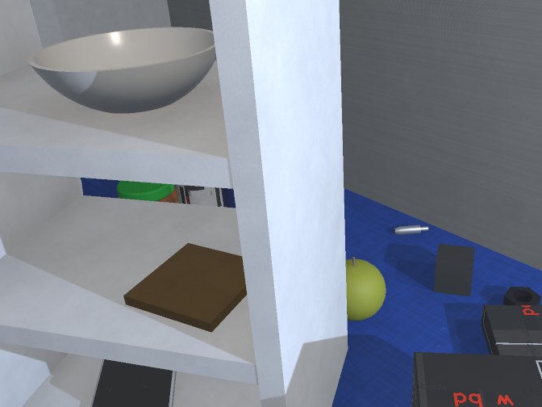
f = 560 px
Find the difference in distance from the camera, the tile at (193, 287) versus the bowl at (128, 81). Give it in millimetres.
86

Find the difference in distance from the camera, the block at (454, 270) versus pixel (14, 349). Give it in millimetres.
103

Find the difference in distance from the camera, the plug at (410, 229) versus pixel (223, 249). Give it in millimetres.
268

Find the difference in distance from the camera, pixel (123, 184) versus pixel (308, 402). Give it in millimetres.
301

